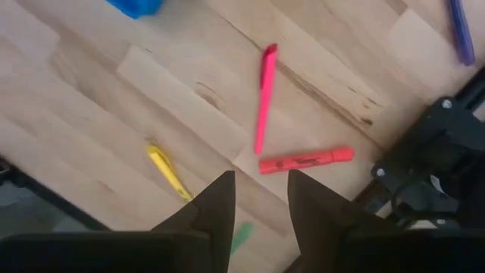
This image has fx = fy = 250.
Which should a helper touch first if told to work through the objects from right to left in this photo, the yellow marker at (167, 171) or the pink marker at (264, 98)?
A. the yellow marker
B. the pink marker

B

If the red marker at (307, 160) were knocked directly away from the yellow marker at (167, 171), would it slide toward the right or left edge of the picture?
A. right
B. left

A

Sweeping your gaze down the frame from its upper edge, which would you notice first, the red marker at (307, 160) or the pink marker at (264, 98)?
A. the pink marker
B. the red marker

A

